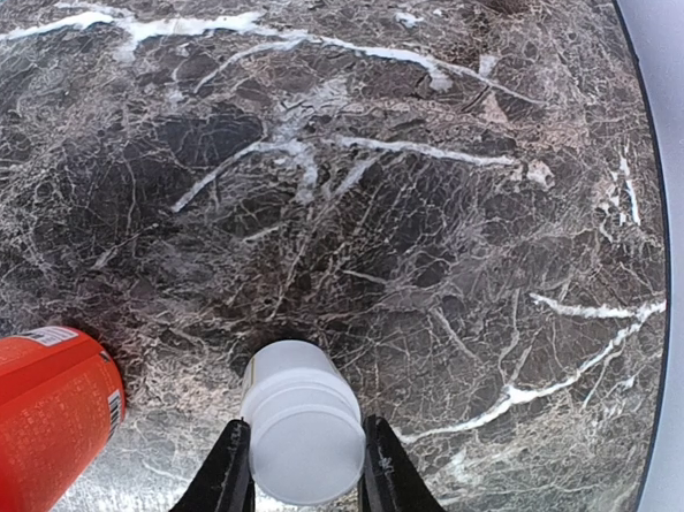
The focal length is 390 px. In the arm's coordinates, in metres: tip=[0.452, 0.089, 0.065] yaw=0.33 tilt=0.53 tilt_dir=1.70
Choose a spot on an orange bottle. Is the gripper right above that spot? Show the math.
Orange bottle: pixel (37, 405)
Spot straight below the gripper: (306, 436)
Gap right in the picture ≈ -0.070 m
Gap up in the picture ≈ 0.007 m
Picture right, in the arm's axes = (cos(yaw), sin(yaw)) = (cos(0.33), sin(0.33)) = (0.946, 0.324)
Picture up, in the arm's axes = (-sin(yaw), cos(yaw)) = (-0.324, 0.946)
Move = gap right × picture right + gap up × picture up = -0.070 × (0.946, 0.324) + 0.007 × (-0.324, 0.946) = (-0.068, -0.016) m
Target = tip + move = (0.452, 0.089) + (-0.068, -0.016) = (0.384, 0.073) m
Length of the move = √((-0.068)² + (-0.016)²) = 0.070 m
Lined up (within 0.02 m)? 0.070 ≥ 0.02, so no
